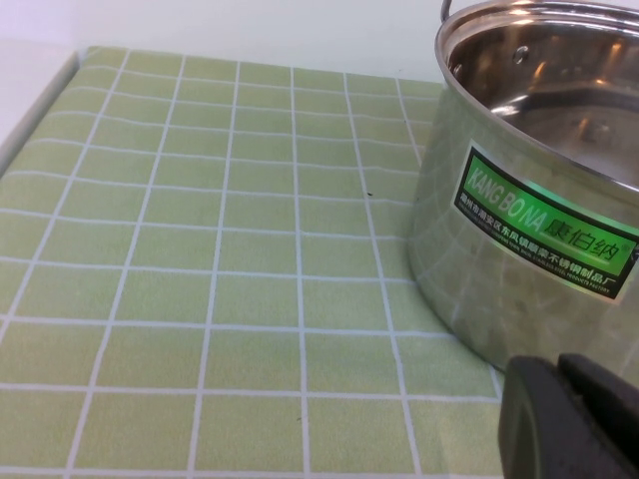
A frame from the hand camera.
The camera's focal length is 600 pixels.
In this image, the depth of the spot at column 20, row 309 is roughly 31.5 cm.
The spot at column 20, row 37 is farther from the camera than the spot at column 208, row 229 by 17.2 cm.
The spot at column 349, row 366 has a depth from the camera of 30.5 cm.
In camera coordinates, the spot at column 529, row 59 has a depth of 39.3 cm.
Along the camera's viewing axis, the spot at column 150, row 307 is 32.3 cm out.
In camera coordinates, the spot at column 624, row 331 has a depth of 27.2 cm.
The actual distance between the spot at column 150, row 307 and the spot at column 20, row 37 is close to 36.7 cm.
